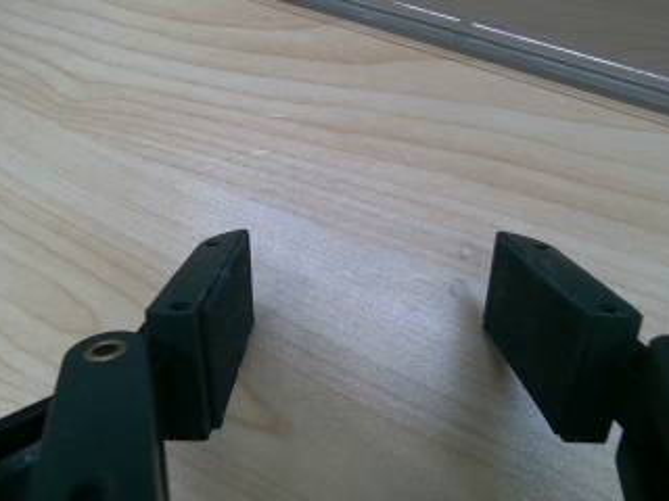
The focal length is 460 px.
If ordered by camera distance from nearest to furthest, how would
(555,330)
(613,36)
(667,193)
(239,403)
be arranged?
(555,330) → (239,403) → (667,193) → (613,36)

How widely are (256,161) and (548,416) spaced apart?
3.86 inches

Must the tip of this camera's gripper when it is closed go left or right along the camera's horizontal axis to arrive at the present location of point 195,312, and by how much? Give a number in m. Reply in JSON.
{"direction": "left", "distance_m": 0.029}

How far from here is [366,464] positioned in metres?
0.093

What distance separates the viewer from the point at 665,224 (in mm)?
123

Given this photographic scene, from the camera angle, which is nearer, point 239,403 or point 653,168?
point 239,403

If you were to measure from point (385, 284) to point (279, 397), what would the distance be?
37 millimetres

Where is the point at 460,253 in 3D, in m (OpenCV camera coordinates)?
(0.033, 0.001, 0.118)

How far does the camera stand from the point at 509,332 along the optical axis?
0.291 ft

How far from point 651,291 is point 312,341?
0.280ft

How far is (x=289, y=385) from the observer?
0.101m

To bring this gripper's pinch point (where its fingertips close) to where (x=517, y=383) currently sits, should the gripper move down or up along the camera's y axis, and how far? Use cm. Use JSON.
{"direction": "down", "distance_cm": 2.3}

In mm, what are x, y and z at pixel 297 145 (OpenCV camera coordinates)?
(-11, -31, 135)

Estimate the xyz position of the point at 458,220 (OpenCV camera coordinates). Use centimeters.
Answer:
(3.4, -0.8, 12.3)

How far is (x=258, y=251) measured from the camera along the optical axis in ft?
0.389

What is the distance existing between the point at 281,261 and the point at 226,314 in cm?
4.1

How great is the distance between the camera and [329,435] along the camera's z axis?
96mm

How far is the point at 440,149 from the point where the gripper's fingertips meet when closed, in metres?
0.048

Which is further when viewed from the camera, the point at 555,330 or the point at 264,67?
the point at 264,67

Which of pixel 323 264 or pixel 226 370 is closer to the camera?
pixel 226 370

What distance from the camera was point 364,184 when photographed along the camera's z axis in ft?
0.422

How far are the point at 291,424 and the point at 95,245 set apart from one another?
0.228 ft

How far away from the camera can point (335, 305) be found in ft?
0.363

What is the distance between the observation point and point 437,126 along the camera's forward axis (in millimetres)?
139

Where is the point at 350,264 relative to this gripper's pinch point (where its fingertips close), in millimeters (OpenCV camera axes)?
(-5, -3, 4)

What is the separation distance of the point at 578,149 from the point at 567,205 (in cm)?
2.2

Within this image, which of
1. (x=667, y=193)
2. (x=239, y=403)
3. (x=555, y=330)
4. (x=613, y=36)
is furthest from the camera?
(x=613, y=36)
